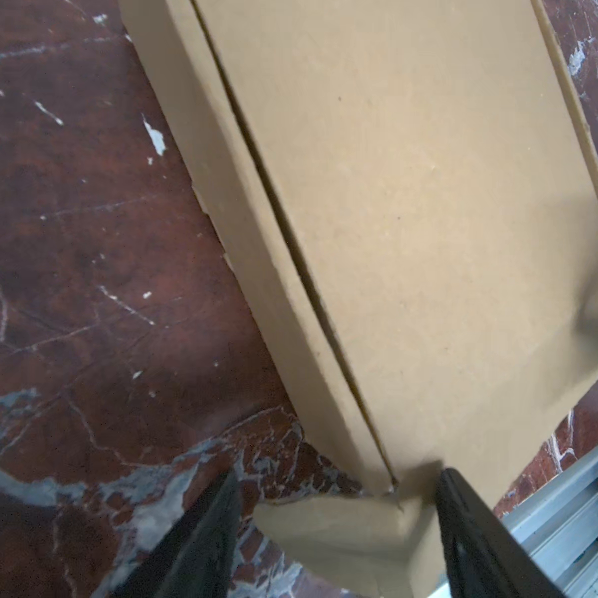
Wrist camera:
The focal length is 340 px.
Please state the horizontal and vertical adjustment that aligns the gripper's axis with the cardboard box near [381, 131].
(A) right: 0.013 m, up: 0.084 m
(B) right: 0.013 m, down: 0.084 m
A

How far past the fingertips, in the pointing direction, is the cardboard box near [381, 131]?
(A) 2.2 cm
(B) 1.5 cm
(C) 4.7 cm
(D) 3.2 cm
C

